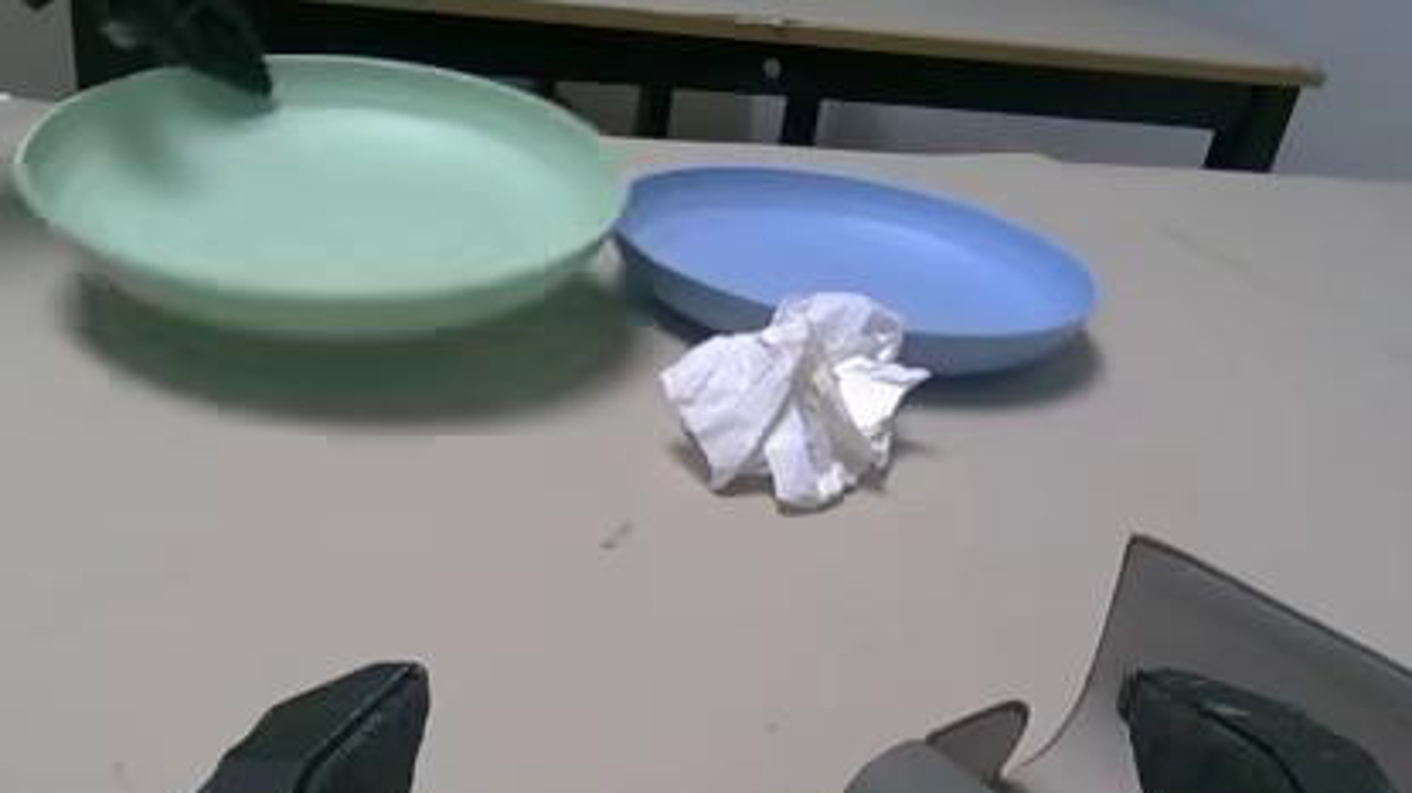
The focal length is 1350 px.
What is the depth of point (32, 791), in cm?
23.4
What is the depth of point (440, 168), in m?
0.512
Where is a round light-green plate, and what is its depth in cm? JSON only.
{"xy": [386, 199], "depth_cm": 49.4}
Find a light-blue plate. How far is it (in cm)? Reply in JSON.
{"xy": [716, 239], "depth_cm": 54.5}
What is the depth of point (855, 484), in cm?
38.8
